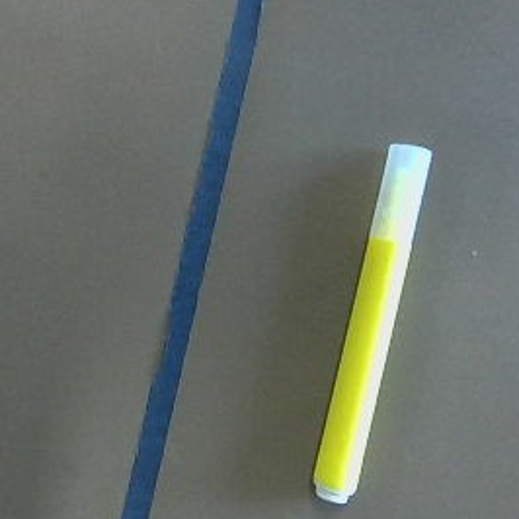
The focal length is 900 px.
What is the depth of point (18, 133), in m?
0.342
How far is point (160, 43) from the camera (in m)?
0.340
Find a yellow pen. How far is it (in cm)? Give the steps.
Pixel: (340, 457)
Edges: (331, 500), (410, 146)
Span in pixels = sqrt((410 - 331)^2 + (500 - 146)^2) = 363 px
Actual span: about 13.2 cm
Depth = focal length * actual span / span in pixels = 900 * 13.2 / 363 = 32.7 cm
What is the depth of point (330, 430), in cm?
33.1
